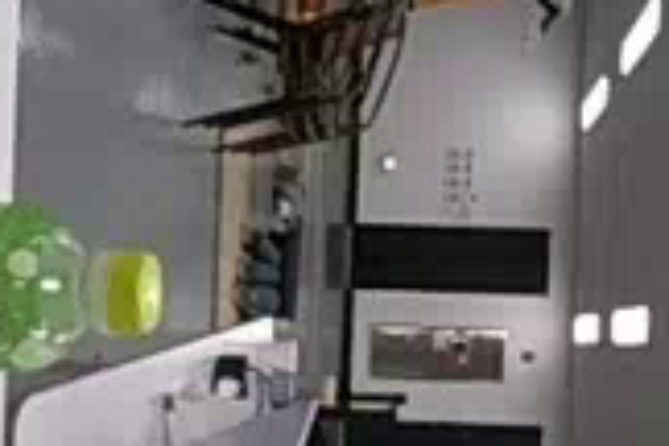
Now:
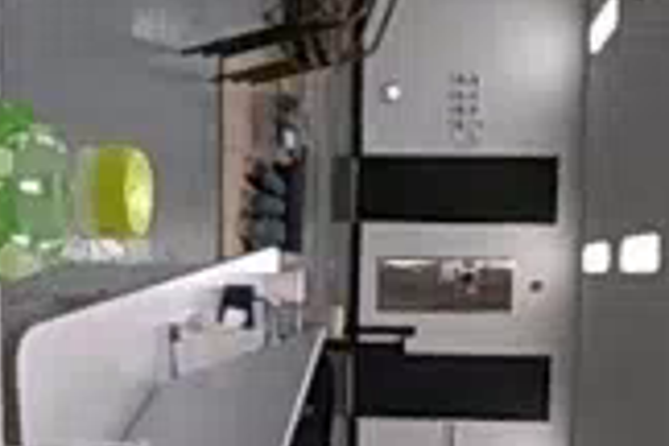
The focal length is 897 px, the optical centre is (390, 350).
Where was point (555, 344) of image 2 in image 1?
[546, 414]
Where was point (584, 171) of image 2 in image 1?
[575, 244]
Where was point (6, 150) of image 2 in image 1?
[30, 253]
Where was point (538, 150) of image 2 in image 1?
[531, 223]
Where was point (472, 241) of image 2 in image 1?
[465, 311]
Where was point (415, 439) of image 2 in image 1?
out of view
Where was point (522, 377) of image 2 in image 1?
out of view
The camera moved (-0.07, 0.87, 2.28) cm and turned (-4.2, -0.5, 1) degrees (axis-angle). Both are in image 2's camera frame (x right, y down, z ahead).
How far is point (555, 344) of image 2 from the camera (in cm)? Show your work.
Match in image 1: (546, 414)
Lens distortion: small
With the camera's turn undone = (546, 414) rotated by (4.2, 0.5, -1) degrees = (554, 345)
Shift in x = 554 - 555 = -1 px, too small to triangulate
Depth ≈ 761.5 cm
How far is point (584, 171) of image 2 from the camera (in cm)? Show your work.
Match in image 1: (575, 244)
Lens distortion: small
With the camera's turn undone = (575, 244) rotated by (4.2, 0.5, -1) degrees = (583, 173)
Shift in y = 173 - 171 = 2 px, too small to triangulate
Depth ≈ 736.1 cm
